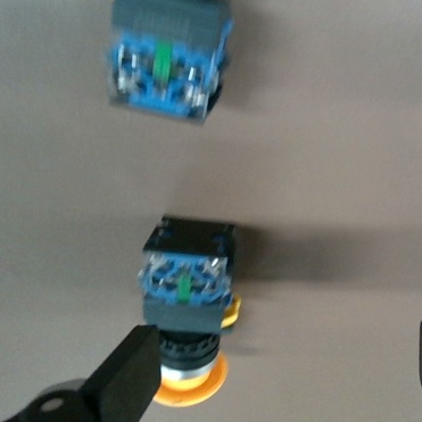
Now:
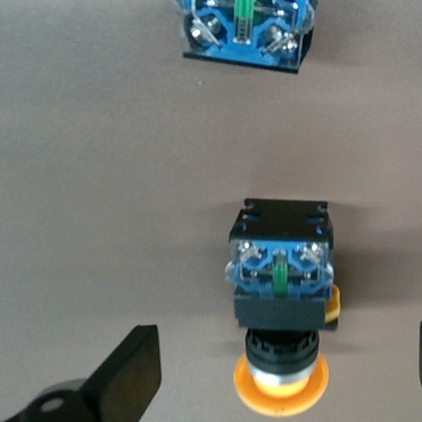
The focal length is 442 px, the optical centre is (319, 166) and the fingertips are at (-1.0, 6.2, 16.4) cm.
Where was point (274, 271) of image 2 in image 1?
[179, 281]
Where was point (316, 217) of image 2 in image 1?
[221, 236]
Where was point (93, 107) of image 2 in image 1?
[27, 130]
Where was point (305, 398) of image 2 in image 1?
[203, 391]
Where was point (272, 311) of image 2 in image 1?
[176, 315]
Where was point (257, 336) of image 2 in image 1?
[163, 335]
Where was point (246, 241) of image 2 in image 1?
[156, 254]
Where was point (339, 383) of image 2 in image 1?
[239, 380]
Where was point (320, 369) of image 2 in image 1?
[219, 365]
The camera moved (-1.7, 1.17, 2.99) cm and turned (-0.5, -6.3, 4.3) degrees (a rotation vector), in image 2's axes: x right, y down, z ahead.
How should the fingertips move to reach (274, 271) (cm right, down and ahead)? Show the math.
Same point in image 1: (179, 281)
Lens distortion: small
Without the rotation = (179, 281) rotated by (0.5, 6.3, -4.3) degrees = (240, 282)
Shift in x = 240 - 274 = -34 px
Pixels from centre = 240 - 319 = -79 px
Depth = (focal length * move right - pixels from centre * move ahead) / shift = (442 * (-1.7) - (-79) * 2.99) / (-34) = (-751.4 - (-236.21)) / (-34) = -515.19 / (-34) = 15.2 cm
Right of the camera = (x - centre x) * depth / focal length = (274 - 319) * 15.2 / 442 = -1.5 cm
Down from the camera = (y - centre y) * depth / focal length = (271 - 166) * 15.2 / 442 = 3.6 cm
From the fingertips = (right, down, depth) - fingertips = (-1.5, 3.6, 15.2) - (-1.0, 6.2, 16.4) = (-0.5, -2.6, -1.2) cm
If I closed now, would that point be between the fingertips? no
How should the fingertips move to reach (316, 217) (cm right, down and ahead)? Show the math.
Same point in image 1: (221, 236)
Lens distortion: small
Without the rotation = (221, 236) rotated by (0.5, 6.3, -4.3) degrees = (276, 236)
Shift in x = 276 - 316 = -40 px
Pixels from centre = 276 - 319 = -43 px
Depth = (focal length * move right - pixels from centre * move ahead) / shift = (442 * (-1.7) - (-43) * 2.99) / (-40) = (-751.4 - (-128.57)) / (-40) = -622.83 / (-40) = 15.6 cm
Right of the camera = (x - centre x) * depth / focal length = (316 - 319) * 15.6 / 442 = -0.1 cm
Down from the camera = (y - centre y) * depth / focal length = (217 - 166) * 15.6 / 442 = 1.8 cm
From the fingertips = (right, down, depth) - fingertips = (-0.1, 1.8, 15.6) - (-1.0, 6.2, 16.4) = (0.9, -4.4, -0.8) cm
If I closed now, would that point be between the fingertips? no
